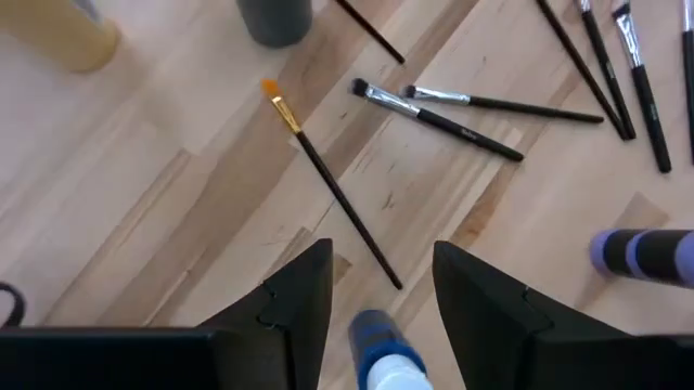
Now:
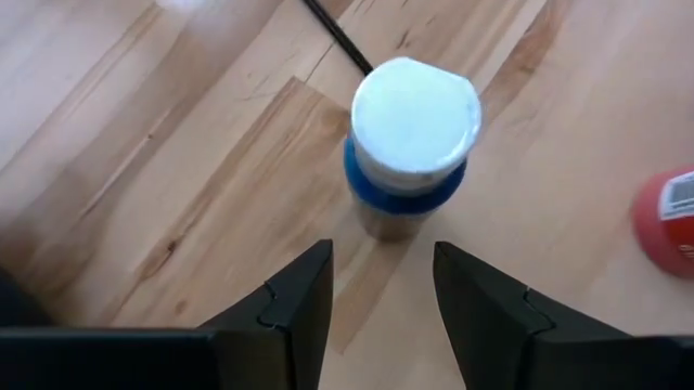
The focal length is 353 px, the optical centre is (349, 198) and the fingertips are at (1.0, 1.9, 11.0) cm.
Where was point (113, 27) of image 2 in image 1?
[145, 174]
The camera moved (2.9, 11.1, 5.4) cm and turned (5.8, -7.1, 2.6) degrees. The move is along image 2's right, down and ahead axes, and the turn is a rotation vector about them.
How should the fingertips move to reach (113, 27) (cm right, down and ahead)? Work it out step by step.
Same point in image 1: (145, 174)
Lens distortion: small
Corrected for the turn = (145, 174) rotated by (-5.8, 7.1, -2.6) degrees = (200, 218)
Shift in y = 218 - 27 = 191 px
Pixels from centre = 218 - 198 = 20 px
Depth = (focal length * move down - pixels from centre * move ahead) / shift = (353 * 11.1 - 20 * 5.4) / 191 = (3918.3 - 108) / 191 = 3810.3 / 191 = 19.9 cm
Right of the camera: about -13.5 cm
Down from the camera: about -9.8 cm
From the fingertips = (right, down, depth) - fingertips = (-13.5, -9.8, 19.9) - (1.0, 1.9, 11.0) = (-14.5, -11.7, 8.9) cm
Would the fingertips close on that exact spot? no
